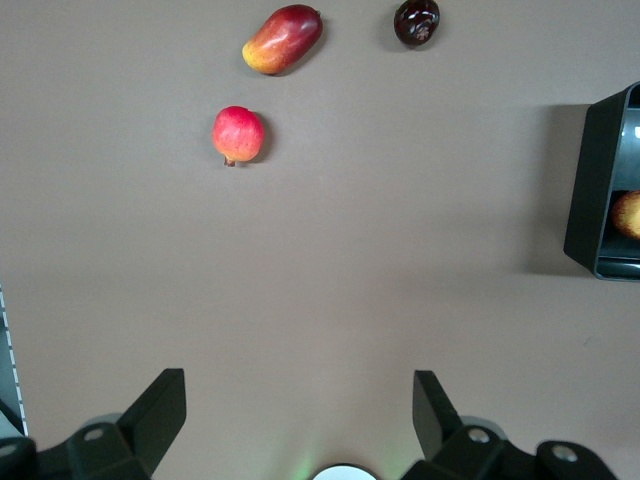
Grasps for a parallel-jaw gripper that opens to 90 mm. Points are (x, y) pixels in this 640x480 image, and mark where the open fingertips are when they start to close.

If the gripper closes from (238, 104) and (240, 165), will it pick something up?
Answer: Yes

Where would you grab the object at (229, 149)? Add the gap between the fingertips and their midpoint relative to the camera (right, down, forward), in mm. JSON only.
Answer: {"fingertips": [[236, 104], [240, 165]], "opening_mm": 89, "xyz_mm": [-127, -162, 577]}

